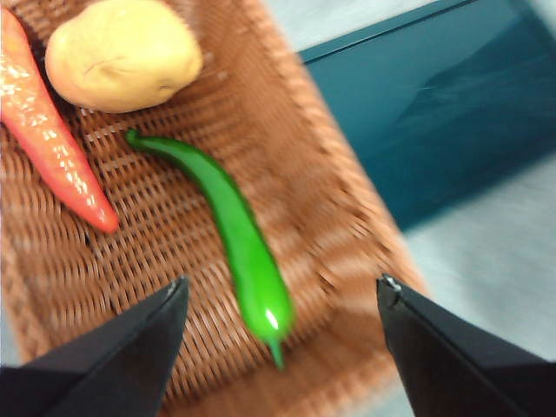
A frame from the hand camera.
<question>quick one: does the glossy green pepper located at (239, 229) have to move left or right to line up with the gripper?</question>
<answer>Right.</answer>
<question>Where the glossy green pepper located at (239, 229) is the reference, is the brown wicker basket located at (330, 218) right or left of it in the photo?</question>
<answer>Right.</answer>
